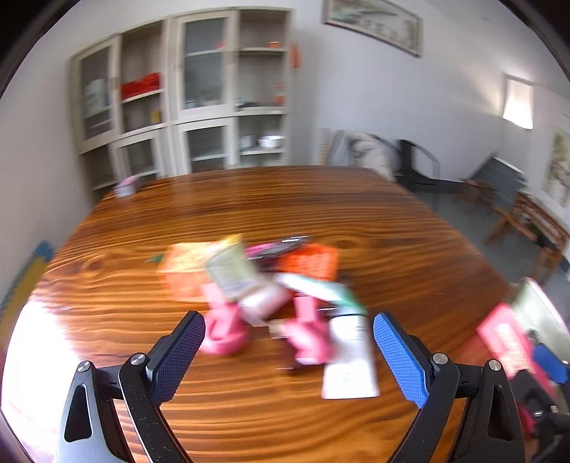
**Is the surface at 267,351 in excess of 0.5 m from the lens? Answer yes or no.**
No.

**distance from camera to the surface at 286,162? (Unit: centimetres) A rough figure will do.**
~157 cm.

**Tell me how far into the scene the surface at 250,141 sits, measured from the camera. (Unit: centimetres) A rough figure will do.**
~156 cm.

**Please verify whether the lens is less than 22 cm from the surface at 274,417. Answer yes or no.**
Yes.

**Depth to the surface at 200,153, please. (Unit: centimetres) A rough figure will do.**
~140 cm.

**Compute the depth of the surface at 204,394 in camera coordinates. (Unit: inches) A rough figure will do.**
~6 in.

